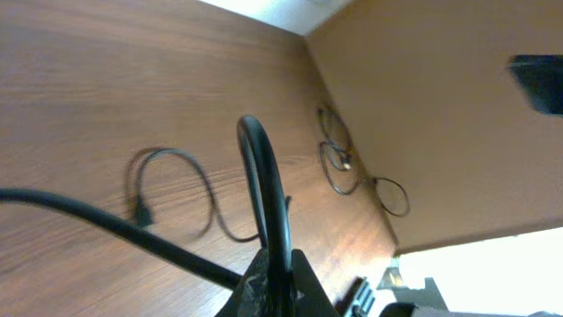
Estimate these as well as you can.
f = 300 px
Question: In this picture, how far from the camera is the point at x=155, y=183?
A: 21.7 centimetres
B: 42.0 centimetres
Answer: B: 42.0 centimetres

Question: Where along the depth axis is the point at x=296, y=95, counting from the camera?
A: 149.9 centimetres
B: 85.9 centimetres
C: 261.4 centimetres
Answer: B: 85.9 centimetres

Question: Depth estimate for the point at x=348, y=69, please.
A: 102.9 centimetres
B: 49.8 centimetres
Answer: A: 102.9 centimetres

